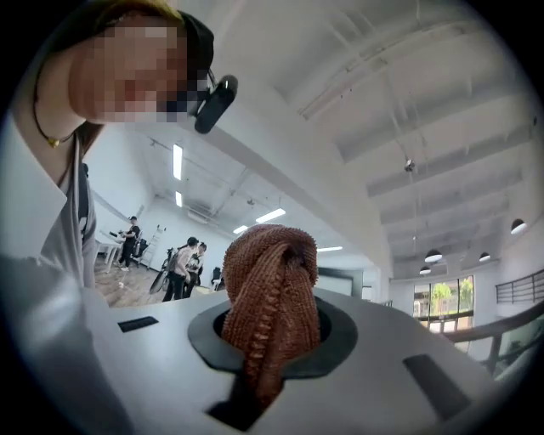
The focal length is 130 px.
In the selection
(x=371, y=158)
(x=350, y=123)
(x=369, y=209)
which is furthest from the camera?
(x=369, y=209)

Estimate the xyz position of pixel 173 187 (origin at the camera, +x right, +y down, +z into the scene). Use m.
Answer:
(-4.448, -1.446, 4.682)

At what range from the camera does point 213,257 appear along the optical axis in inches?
250.63

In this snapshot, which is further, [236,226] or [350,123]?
[236,226]

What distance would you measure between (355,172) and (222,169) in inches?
136.82

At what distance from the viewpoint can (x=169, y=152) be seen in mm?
2932

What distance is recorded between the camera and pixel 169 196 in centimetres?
544.8

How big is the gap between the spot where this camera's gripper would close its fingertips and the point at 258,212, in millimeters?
5486

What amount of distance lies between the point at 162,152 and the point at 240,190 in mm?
2842

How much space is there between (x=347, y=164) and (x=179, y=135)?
3932 millimetres

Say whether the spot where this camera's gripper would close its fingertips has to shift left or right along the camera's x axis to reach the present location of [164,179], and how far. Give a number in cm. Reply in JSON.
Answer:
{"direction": "left", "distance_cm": 462.8}

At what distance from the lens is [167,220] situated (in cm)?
539.1

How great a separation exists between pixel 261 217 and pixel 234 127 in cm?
309.7

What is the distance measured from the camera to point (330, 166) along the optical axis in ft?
6.169

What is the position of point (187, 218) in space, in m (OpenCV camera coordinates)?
(-4.632, -0.081, 5.999)

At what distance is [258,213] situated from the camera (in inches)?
219.47

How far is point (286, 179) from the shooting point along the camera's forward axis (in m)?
1.259

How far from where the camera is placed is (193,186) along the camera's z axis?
4.438 metres

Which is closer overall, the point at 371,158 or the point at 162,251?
the point at 371,158

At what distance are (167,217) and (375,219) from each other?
344.36 inches

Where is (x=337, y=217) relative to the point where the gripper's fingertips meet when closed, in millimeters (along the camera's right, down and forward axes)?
(888, -87, 1605)

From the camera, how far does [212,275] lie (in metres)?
6.054

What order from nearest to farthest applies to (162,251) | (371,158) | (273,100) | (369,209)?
(273,100) < (371,158) < (369,209) < (162,251)

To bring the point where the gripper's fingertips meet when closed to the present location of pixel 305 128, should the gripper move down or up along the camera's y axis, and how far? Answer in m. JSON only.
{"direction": "up", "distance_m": 1.439}

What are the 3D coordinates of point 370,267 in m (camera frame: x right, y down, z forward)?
(4.165, 2.066, 4.729)

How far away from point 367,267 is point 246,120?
21.370 feet

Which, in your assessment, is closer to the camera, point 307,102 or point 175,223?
point 307,102
